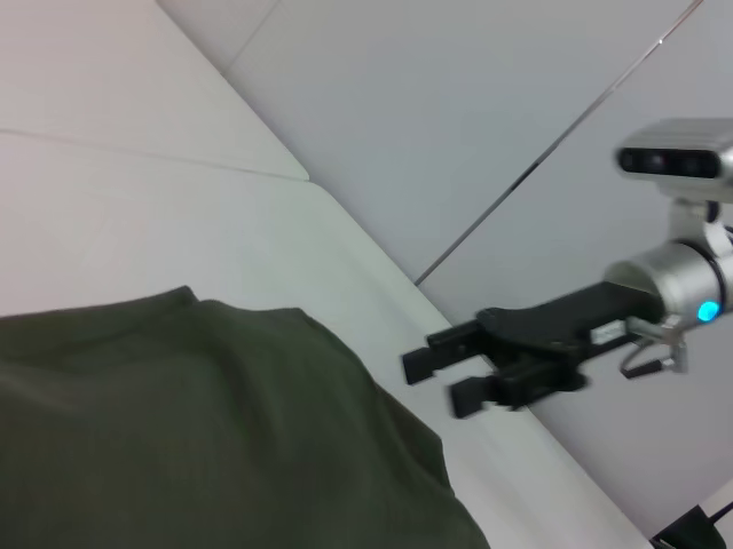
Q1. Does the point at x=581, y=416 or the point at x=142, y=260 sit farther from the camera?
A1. the point at x=581, y=416

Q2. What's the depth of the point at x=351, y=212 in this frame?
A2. approximately 86.4 cm

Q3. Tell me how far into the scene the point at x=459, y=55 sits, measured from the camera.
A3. approximately 79.7 cm

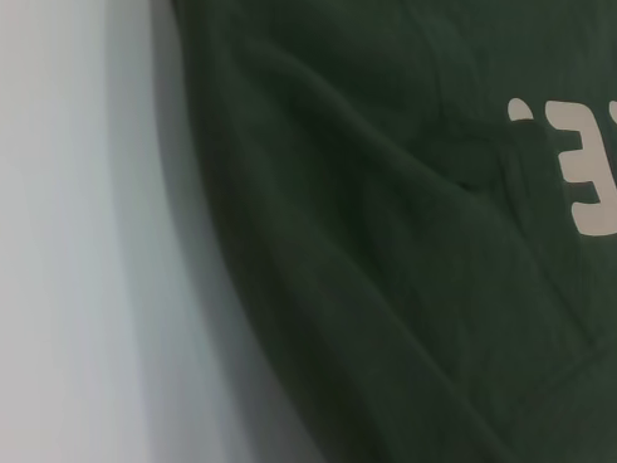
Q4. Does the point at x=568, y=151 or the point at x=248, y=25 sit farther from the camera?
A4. the point at x=568, y=151

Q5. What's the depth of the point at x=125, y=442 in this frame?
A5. approximately 17.2 cm

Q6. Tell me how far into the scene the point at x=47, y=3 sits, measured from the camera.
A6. approximately 19.0 cm

